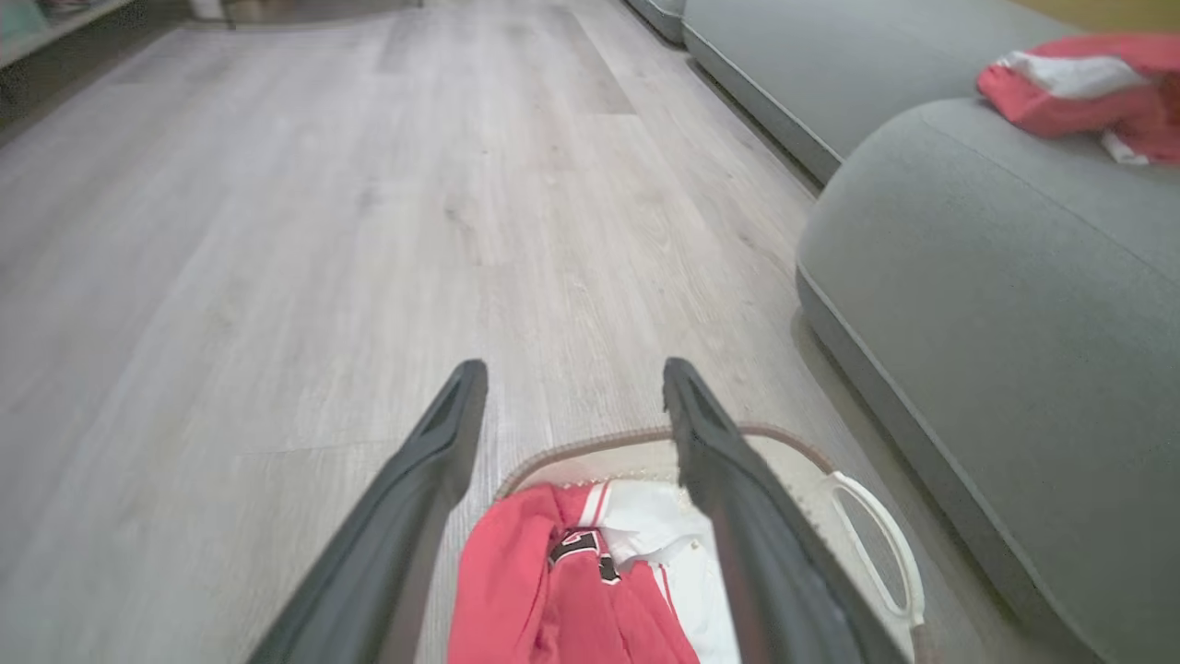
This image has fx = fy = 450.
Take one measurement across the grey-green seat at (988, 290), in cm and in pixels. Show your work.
Real span ≈ 46.5 cm
Edges: (988, 108), (988, 580)
Span in pixels = 580 − 108 = 472 px
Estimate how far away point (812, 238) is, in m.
0.592
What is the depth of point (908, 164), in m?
0.459
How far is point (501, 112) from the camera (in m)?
1.188
